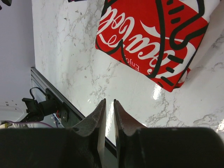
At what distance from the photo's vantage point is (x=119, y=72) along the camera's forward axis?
0.314 metres

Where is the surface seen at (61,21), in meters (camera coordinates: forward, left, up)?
(0.442, 0.163, 0.206)

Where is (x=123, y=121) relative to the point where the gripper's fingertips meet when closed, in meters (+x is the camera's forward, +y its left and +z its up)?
(-0.060, -0.010, -0.003)

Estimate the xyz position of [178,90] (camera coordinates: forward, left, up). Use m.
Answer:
(0.231, -0.114, -0.011)

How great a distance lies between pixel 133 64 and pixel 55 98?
0.449 meters

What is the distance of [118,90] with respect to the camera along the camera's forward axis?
1.076 feet

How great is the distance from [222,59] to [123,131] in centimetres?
19.2

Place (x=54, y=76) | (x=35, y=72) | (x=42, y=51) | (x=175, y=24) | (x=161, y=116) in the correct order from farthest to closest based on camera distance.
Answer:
(x=35, y=72), (x=42, y=51), (x=54, y=76), (x=161, y=116), (x=175, y=24)

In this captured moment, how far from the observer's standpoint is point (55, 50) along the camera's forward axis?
20.29 inches

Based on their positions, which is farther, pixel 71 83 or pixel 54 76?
pixel 54 76

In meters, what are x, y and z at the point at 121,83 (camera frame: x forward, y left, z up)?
(0.319, -0.022, 0.002)

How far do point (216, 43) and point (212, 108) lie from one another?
9.3 centimetres

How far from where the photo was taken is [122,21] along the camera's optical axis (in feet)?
0.770

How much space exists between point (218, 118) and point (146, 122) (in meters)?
0.126

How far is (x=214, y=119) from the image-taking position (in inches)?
8.01

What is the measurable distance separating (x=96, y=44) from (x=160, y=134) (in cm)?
28.9

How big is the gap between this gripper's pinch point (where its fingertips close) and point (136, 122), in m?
0.066

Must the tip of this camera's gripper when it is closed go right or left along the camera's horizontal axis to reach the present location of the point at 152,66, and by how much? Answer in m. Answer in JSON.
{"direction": "right", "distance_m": 0.066}

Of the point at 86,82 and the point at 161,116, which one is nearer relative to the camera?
the point at 161,116

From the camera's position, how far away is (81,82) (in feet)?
1.422

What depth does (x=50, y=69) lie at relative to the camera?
577 millimetres

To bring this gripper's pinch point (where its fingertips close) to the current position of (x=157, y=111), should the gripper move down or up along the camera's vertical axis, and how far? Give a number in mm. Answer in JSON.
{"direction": "down", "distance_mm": 33}

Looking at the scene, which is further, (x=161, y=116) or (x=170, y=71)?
(x=161, y=116)

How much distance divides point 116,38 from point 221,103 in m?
0.195

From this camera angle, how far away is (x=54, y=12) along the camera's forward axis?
0.461 meters

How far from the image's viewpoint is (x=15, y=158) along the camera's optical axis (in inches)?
1.18

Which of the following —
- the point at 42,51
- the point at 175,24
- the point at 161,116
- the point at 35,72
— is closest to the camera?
the point at 175,24
